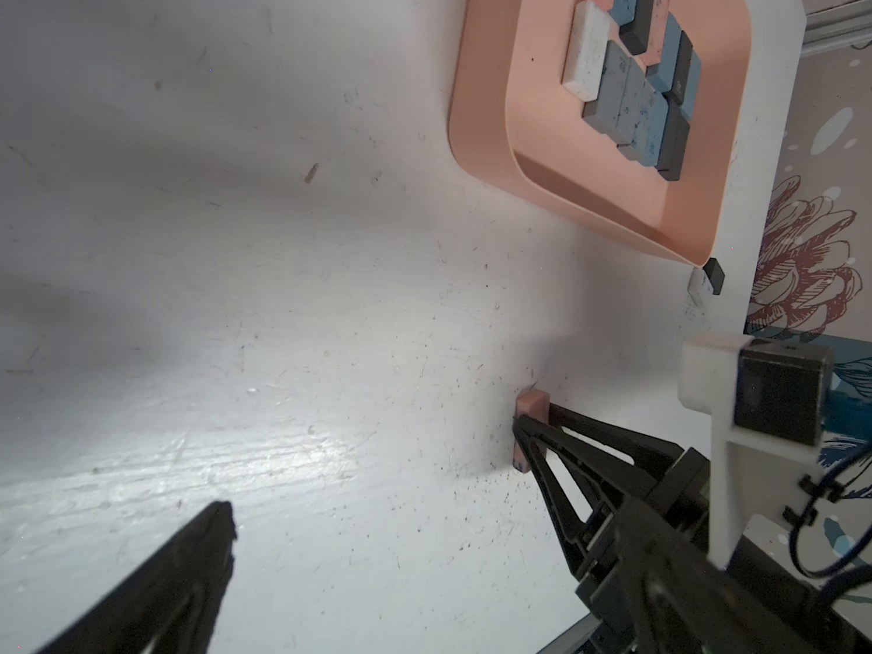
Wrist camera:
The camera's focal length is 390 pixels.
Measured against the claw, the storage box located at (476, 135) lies right.
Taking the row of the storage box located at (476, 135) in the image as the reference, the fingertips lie below it.
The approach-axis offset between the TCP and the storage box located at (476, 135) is 12 cm.
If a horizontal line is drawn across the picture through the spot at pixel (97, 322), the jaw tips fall below it.
